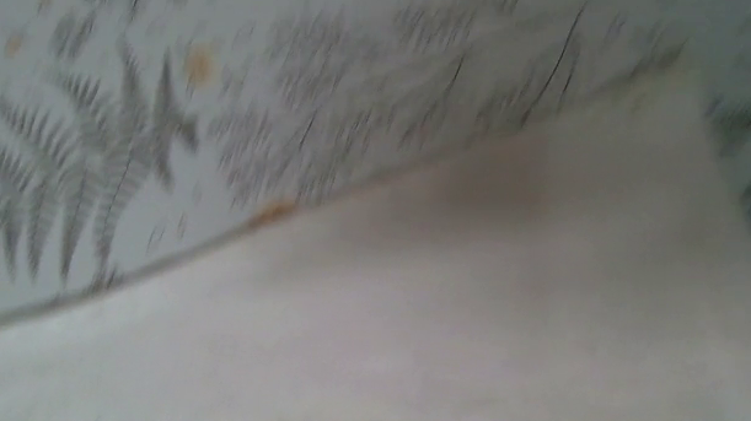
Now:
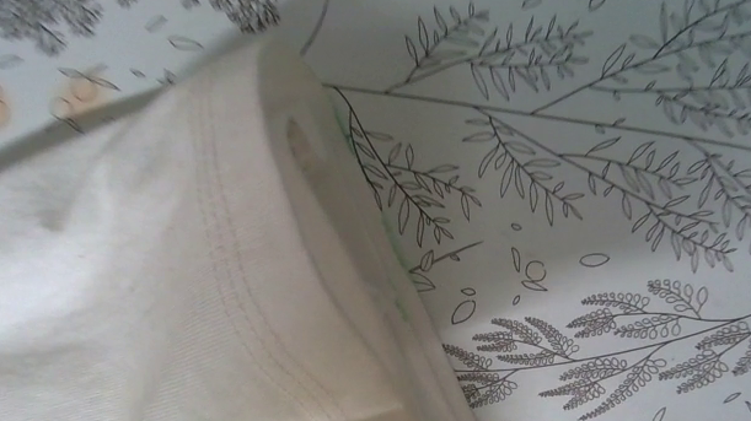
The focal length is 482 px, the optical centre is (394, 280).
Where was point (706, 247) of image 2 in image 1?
out of view
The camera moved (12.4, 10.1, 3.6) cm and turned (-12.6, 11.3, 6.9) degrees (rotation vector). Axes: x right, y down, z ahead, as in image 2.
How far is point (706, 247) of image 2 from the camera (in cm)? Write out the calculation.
In image 1: out of view, so can't triangulate
Depth ≈ 13.3 cm
